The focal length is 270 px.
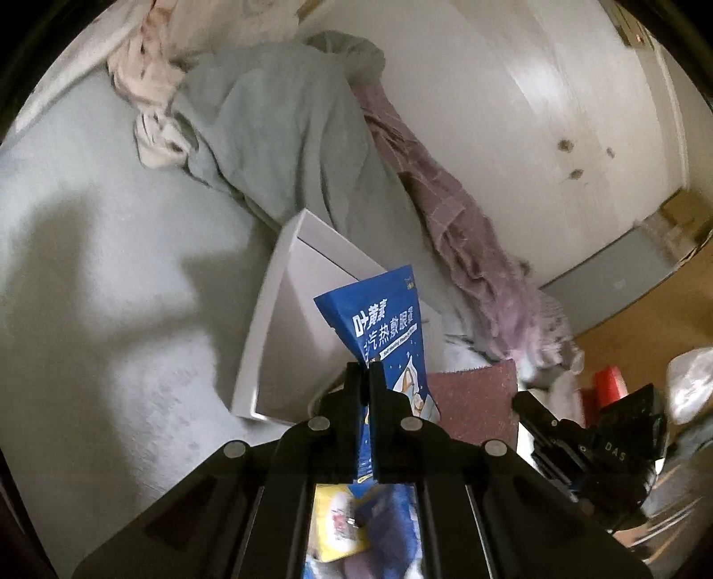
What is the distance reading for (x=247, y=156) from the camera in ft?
0.752

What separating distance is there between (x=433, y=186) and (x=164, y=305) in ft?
1.216

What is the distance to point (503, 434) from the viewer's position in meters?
0.168

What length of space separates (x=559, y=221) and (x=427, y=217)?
1289mm

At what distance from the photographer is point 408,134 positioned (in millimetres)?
622

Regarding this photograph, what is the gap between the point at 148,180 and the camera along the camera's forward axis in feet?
0.612

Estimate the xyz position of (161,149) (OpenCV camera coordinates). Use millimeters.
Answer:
(-201, -150, 189)

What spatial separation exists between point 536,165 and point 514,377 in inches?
48.29

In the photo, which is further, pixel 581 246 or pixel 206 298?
pixel 581 246

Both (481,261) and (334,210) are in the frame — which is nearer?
(334,210)

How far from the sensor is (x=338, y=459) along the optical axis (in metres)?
0.067

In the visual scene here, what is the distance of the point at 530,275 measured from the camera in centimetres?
126.1

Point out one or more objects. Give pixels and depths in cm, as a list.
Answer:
- blue eye-mask packet (383, 321): 13.9 cm
- white box (263, 330): 18.2 cm

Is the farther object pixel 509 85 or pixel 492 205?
pixel 492 205

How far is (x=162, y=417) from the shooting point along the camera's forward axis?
0.133m

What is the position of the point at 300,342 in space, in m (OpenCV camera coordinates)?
(-0.056, 0.040, 0.244)

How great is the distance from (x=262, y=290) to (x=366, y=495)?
193 mm

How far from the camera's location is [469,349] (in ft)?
1.935
